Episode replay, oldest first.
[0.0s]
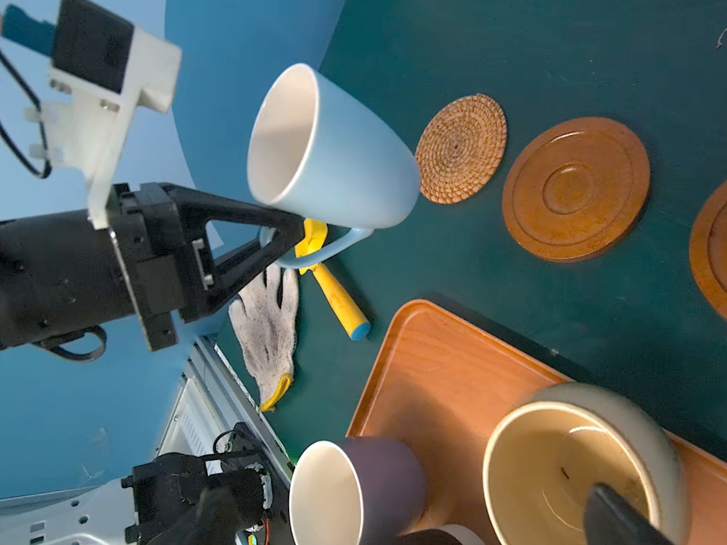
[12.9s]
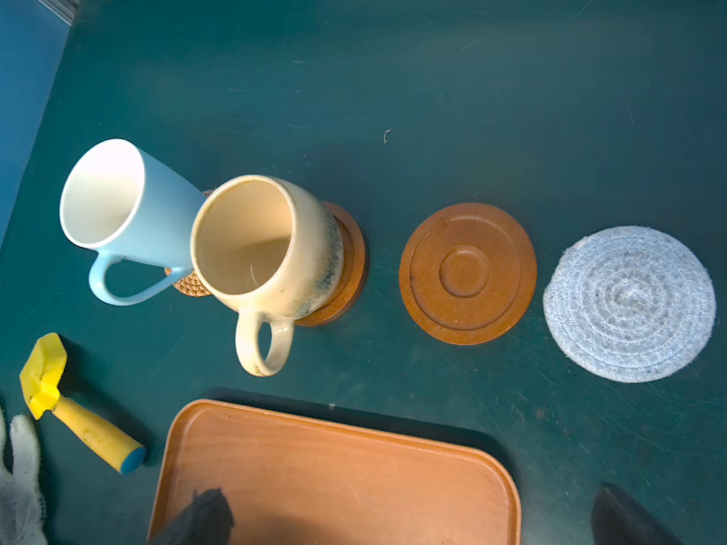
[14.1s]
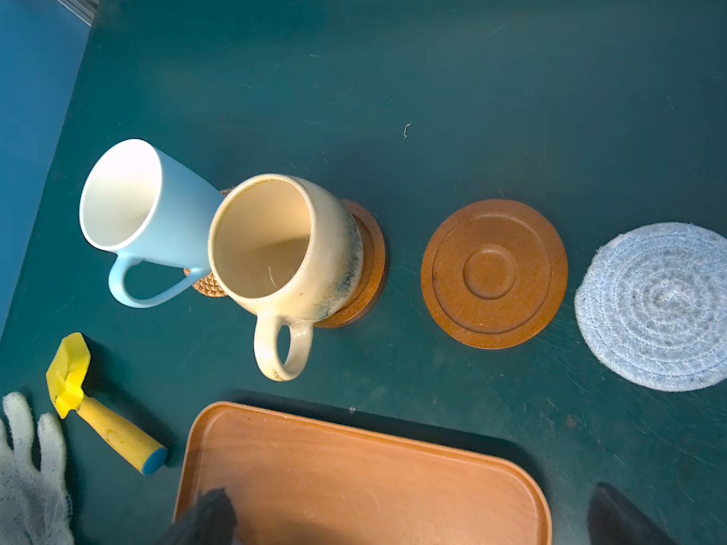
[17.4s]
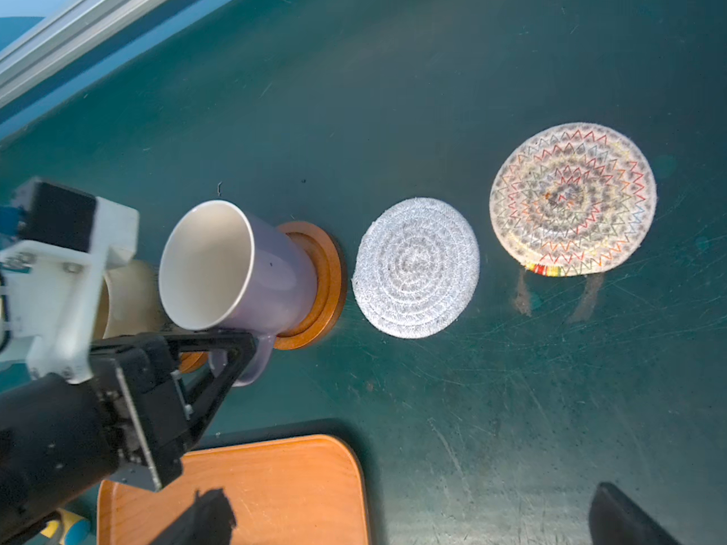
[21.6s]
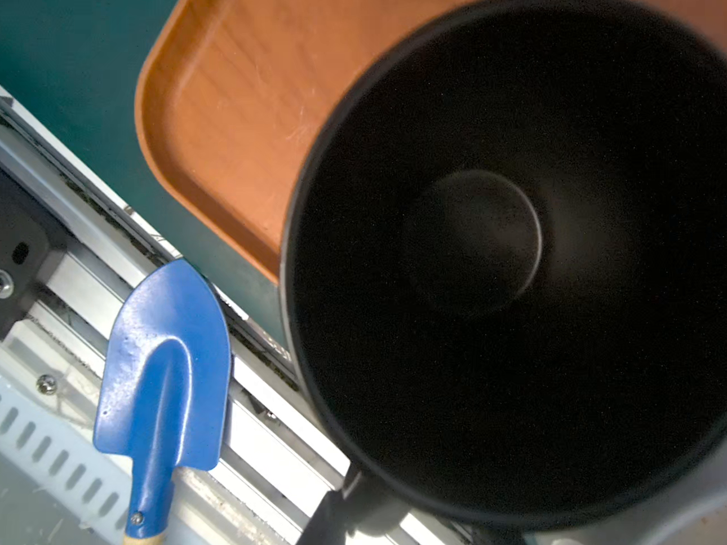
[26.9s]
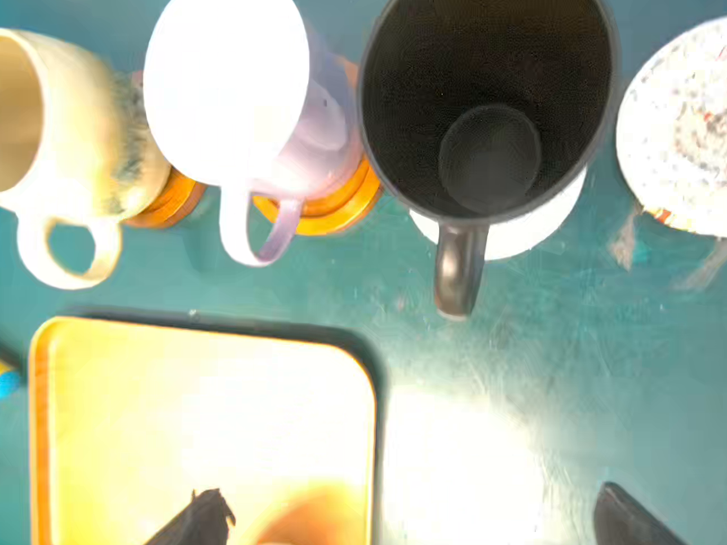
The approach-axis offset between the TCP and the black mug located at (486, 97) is 16.8cm.
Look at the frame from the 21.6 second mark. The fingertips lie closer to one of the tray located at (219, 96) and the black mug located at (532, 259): the black mug.
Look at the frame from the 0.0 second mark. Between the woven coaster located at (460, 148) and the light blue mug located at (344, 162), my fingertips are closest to the light blue mug.
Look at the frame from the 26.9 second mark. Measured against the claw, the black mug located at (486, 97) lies right.
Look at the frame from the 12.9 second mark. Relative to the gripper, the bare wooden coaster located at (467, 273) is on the right.
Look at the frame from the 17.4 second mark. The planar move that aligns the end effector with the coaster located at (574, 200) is 12.4cm right and 2.1cm up.
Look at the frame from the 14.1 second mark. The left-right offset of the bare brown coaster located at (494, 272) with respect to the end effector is 7.5cm right.
